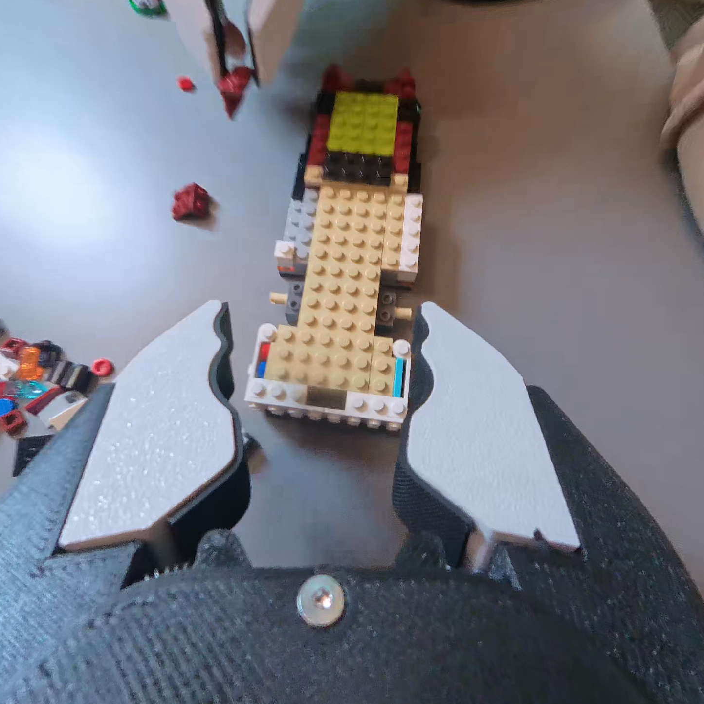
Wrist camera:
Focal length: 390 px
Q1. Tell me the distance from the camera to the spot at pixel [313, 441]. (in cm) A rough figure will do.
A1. 17 centimeters

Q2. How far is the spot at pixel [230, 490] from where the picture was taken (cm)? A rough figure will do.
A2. 7 centimeters

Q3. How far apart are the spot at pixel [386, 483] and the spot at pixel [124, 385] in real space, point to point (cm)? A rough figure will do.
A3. 11 centimeters

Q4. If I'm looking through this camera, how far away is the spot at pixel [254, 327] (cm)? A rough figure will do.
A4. 18 centimeters

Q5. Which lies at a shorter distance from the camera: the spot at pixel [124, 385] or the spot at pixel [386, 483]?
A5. the spot at pixel [124, 385]

